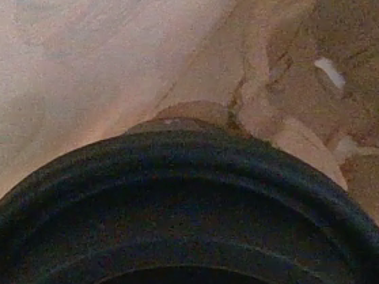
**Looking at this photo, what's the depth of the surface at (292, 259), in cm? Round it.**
around 7 centimeters

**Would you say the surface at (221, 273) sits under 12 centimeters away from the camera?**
yes

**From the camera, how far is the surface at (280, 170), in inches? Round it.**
around 3 inches

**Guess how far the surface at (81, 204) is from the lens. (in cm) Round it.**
around 8 centimeters

